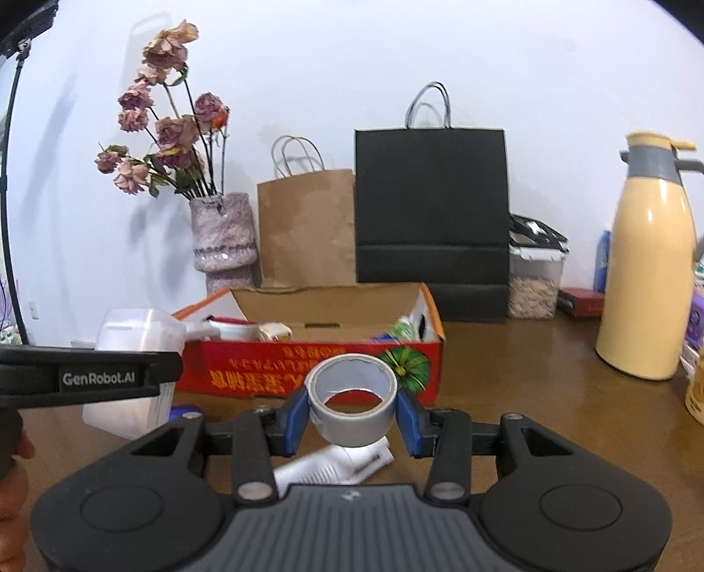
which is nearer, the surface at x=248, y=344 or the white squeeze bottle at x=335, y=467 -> the white squeeze bottle at x=335, y=467
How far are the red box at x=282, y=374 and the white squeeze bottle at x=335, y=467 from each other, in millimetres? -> 134 mm
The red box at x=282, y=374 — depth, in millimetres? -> 320 mm
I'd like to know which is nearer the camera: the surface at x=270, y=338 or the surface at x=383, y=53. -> the surface at x=270, y=338
